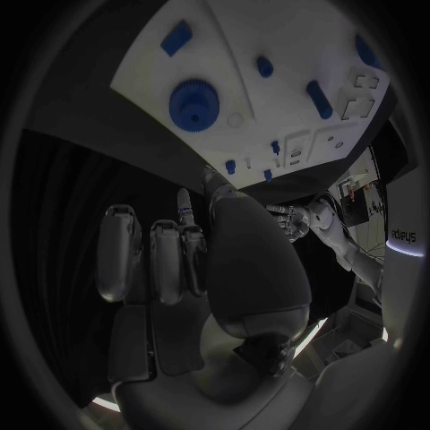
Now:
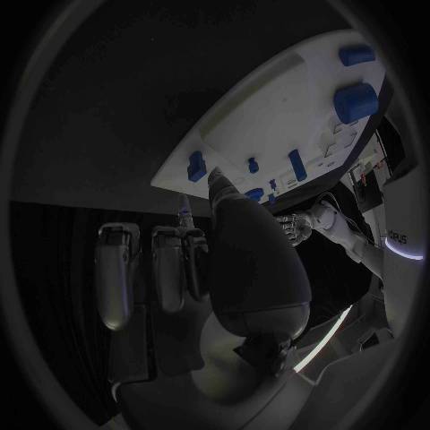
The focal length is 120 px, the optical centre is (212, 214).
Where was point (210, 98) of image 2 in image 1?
out of view
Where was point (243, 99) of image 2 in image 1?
out of view
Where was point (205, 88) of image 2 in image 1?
out of view
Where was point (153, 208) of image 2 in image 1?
[117, 148]
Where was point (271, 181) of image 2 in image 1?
[274, 143]
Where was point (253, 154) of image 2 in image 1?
[263, 53]
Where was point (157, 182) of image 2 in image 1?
[120, 85]
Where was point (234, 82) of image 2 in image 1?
out of view
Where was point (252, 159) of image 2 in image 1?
[261, 61]
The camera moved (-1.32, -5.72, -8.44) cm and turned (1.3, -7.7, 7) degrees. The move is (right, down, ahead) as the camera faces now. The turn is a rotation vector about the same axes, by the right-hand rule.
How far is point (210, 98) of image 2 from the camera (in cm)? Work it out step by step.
In image 1: out of view, so can't triangulate
Estimated depth: about 9.4 cm
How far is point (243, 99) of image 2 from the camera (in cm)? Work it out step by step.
In image 1: out of view, so can't triangulate
Estimated depth: about 8.2 cm
